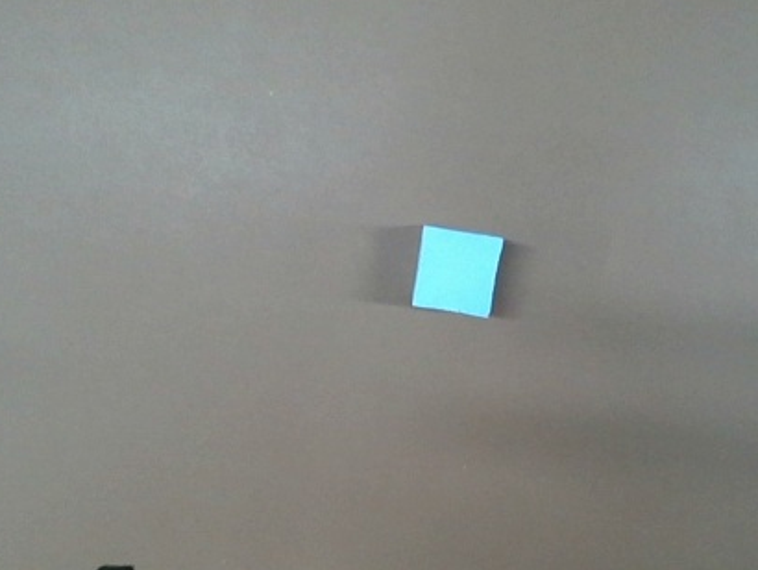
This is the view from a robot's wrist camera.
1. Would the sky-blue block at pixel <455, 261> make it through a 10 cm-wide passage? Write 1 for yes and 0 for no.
1
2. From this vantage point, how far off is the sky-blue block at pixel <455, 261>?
about 53.2 cm
